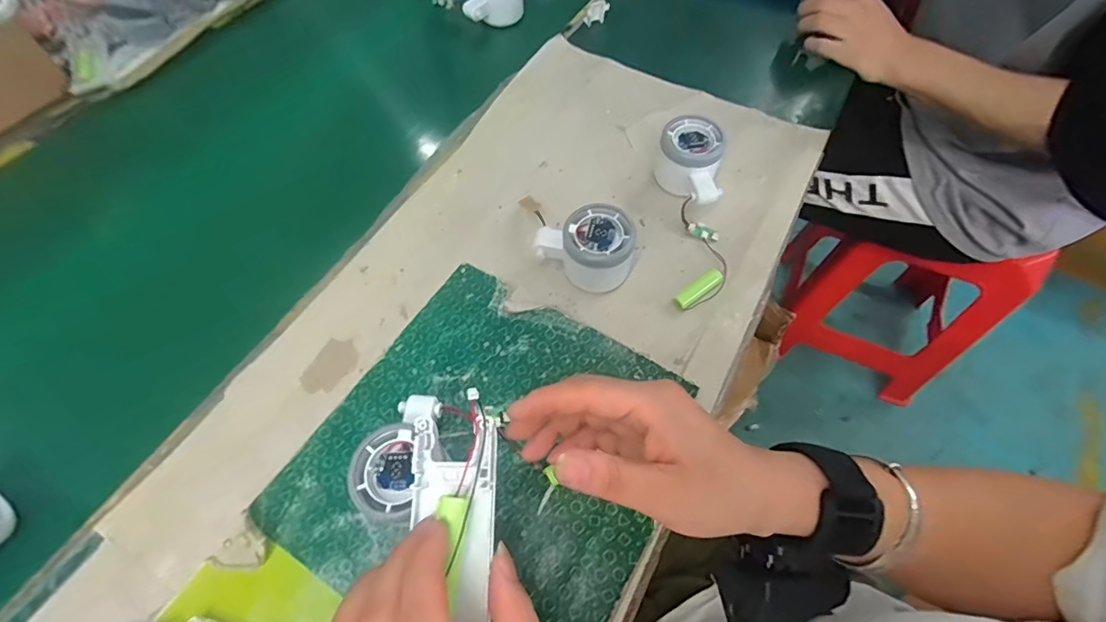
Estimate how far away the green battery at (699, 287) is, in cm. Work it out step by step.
Opposite edges: (678, 307), (723, 274)
Real span ≈ 4.7 cm
Span in pixels = √((723 − 678)² + (307 − 274)²) = 56 px
Focal length ≈ 480 px
Depth = focal length × real span / span in pixels = 480 × 4.7 / 56 = 40.3 cm
